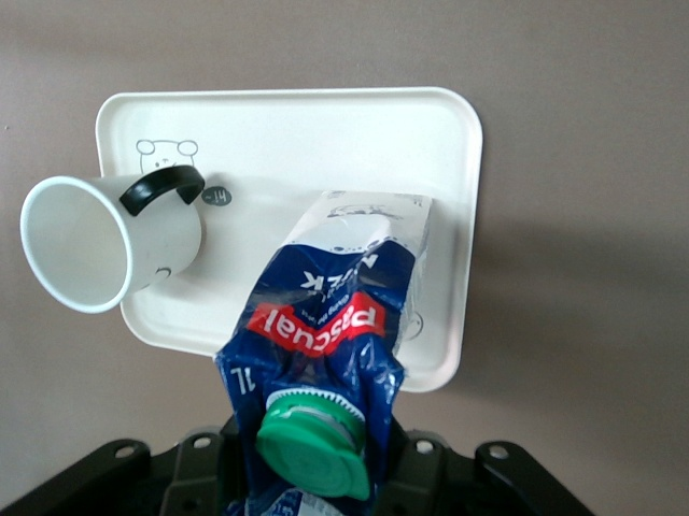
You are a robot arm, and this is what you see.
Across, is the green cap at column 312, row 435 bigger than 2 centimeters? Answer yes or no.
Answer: yes
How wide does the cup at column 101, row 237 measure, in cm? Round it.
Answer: Just about 9 centimeters.
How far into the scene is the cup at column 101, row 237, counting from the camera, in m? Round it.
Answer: Close to 0.34 meters.
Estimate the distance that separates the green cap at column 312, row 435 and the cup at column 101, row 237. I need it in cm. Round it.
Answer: approx 31 centimeters
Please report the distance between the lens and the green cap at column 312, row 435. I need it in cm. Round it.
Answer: It's 11 centimeters away.
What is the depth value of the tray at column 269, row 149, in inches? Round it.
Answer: The camera is 12 inches from the tray at column 269, row 149.
